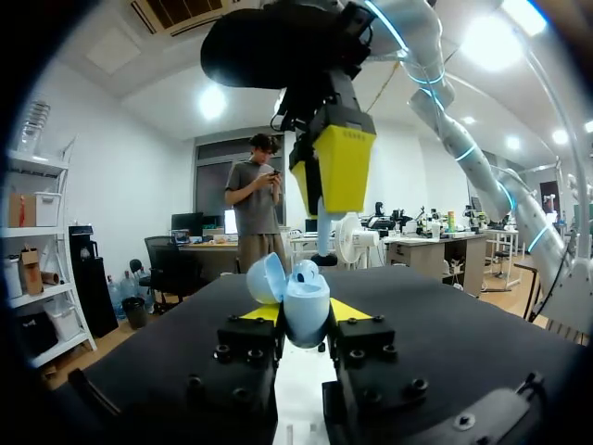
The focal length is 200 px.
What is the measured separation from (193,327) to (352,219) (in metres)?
1.159

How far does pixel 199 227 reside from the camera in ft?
7.735

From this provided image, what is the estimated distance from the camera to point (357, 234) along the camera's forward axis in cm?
119.5

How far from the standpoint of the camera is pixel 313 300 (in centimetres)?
9.4

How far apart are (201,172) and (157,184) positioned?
2.883ft

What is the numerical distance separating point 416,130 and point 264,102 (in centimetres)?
251.7

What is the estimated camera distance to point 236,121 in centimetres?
247.9

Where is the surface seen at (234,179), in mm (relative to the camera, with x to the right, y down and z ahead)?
(-526, -353, 1362)

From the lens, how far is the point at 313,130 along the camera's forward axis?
0.090 meters

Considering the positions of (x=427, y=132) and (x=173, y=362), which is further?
(x=427, y=132)

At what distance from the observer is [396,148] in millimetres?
2663

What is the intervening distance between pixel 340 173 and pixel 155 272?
1.872 metres

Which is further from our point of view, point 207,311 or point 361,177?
point 207,311

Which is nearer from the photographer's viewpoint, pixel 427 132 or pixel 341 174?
pixel 341 174

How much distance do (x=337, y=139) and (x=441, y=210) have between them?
11.656ft

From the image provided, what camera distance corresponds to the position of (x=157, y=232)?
2.191 metres

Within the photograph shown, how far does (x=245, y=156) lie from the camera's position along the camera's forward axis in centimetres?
290.2

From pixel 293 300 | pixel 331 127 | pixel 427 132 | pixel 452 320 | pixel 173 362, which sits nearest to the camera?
pixel 331 127

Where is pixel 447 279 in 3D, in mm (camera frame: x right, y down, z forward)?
(1276, 475, 1370)

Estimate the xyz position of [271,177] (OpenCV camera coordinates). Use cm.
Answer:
(-23.3, -33.5, 128.7)

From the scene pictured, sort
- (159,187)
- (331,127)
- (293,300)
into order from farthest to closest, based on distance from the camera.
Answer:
(159,187)
(293,300)
(331,127)

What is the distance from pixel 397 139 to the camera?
2.657 metres

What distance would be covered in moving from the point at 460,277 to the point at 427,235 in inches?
21.35
